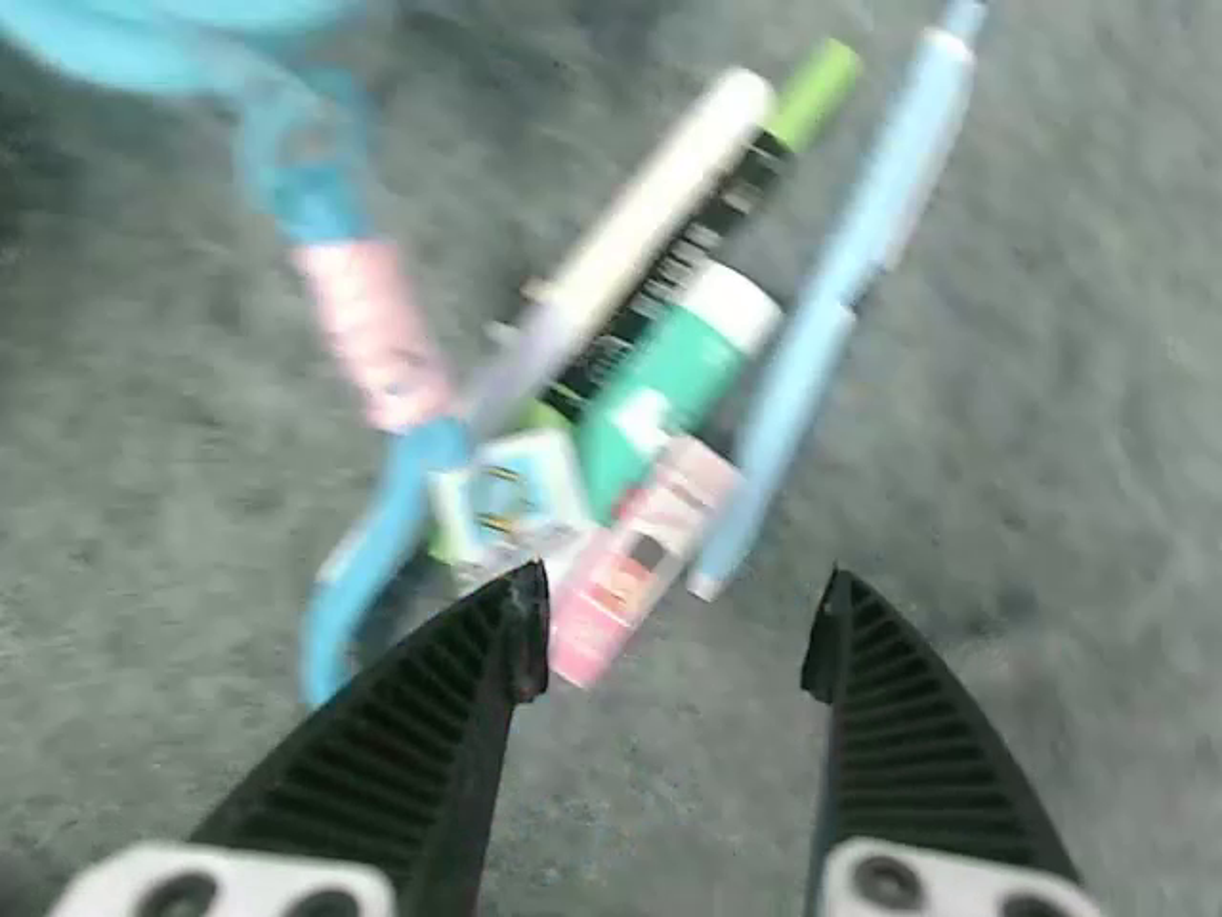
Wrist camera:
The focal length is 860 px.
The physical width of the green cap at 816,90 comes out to 0.013 metres.
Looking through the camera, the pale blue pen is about 0.194 metres away.
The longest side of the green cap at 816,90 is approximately 0.026 metres.
